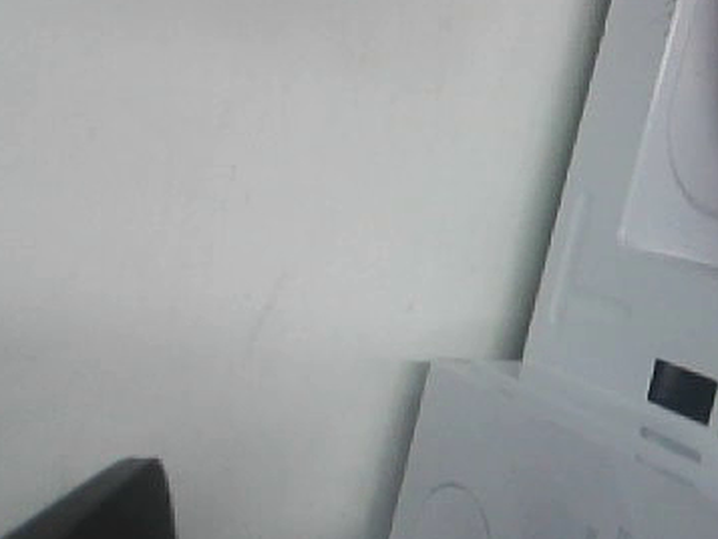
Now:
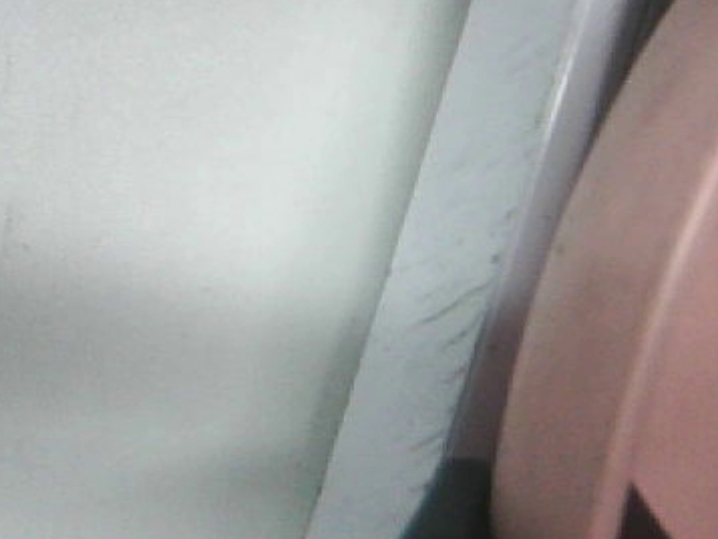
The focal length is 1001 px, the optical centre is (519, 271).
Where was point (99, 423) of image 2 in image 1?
[491, 8]
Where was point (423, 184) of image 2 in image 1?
out of view
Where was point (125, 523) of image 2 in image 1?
[500, 65]
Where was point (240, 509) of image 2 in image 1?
[545, 69]
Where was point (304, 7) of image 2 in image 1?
out of view
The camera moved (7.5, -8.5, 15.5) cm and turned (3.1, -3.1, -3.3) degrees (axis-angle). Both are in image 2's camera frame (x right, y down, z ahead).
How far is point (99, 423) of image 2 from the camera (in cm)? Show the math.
Match in image 1: (491, 8)
Lens distortion: small
Corrected for the turn = (491, 8) rotated by (-3.1, 3.1, 3.3) degrees = (559, 65)
Shift in x = 559 - 99 = 460 px
Pixels from centre = 559 - 519 = 40 px
Depth = (focal length * move right - pixels from centre * move ahead) / shift = (1001 * 7.5 - 40 * 15.5) / 460 = (7507.5 - 620) / 460 = 6887.5 / 460 = 15.0 cm
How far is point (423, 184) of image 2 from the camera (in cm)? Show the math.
Match in image 1: out of view, so can't triangulate
Depth ~ 14.7 cm
